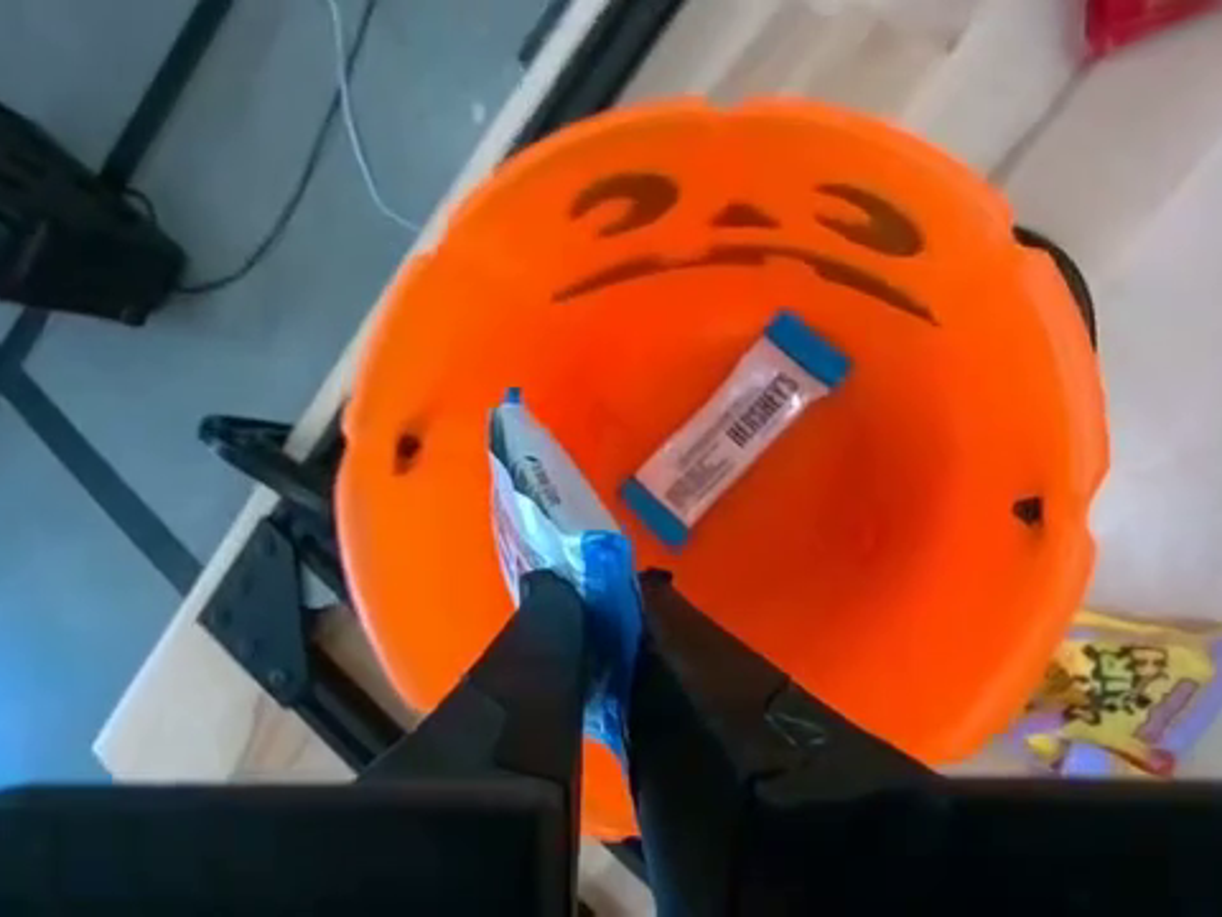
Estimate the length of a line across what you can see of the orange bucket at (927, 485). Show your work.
True span ≈ 17.2 cm
Edge pixels: (356, 380), (1108, 455)
Apparent span = √((1108 − 356)² + (455 − 380)²) = 756 px
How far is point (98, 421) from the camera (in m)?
1.518
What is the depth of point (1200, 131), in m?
0.268
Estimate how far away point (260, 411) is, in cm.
139.0
